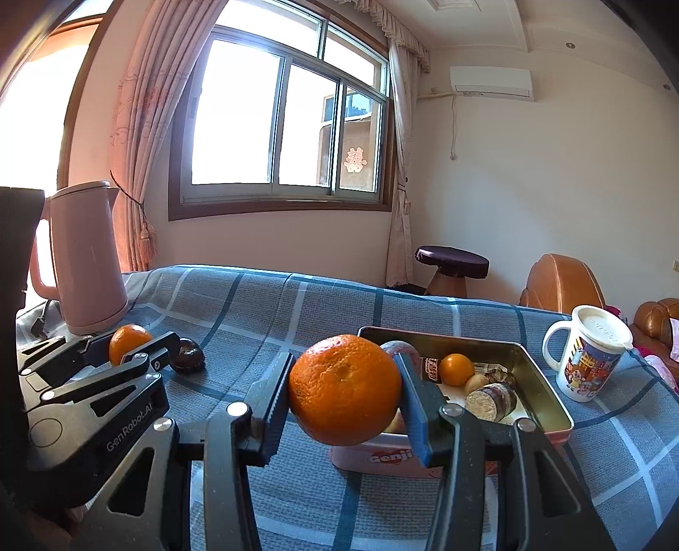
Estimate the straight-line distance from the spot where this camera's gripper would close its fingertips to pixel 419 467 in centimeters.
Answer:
10.4

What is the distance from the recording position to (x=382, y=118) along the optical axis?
6.287 ft

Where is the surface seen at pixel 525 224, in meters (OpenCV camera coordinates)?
(1.599, -0.586, 1.812)

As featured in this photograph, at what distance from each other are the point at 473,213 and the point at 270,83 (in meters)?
1.964

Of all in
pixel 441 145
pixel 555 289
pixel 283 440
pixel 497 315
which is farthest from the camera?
pixel 441 145

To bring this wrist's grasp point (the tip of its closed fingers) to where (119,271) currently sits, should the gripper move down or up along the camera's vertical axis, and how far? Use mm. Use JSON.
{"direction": "up", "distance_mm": 72}

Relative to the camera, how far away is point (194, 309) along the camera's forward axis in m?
0.338

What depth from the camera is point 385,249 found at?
7.770ft

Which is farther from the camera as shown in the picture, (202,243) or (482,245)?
(482,245)

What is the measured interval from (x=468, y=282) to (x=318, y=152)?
1758 millimetres

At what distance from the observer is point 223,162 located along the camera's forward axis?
1.135 meters

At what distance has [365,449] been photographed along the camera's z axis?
148 mm

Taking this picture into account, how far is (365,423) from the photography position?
0.280ft

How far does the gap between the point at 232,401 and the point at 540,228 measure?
245.0 cm

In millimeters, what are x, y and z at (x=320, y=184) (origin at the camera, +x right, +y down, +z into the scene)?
(-154, -751, 1713)

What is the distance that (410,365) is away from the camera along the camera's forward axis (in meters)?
0.103

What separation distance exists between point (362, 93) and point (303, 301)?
2.106 m

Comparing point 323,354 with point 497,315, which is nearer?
point 323,354

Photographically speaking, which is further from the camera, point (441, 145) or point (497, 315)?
point (441, 145)

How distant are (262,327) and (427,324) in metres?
0.212

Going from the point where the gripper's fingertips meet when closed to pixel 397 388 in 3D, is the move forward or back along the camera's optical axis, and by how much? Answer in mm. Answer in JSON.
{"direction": "back", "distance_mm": 35}

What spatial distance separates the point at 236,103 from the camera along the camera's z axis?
104.0 centimetres

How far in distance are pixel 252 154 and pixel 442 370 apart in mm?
1440

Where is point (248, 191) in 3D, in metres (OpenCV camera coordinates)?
(-0.504, -0.542, 1.267)

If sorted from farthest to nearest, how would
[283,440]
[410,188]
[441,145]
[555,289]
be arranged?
1. [410,188]
2. [441,145]
3. [555,289]
4. [283,440]

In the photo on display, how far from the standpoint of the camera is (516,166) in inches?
67.55

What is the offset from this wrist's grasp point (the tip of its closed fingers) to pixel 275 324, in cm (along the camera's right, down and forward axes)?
(-8.8, 0.7, 20.3)
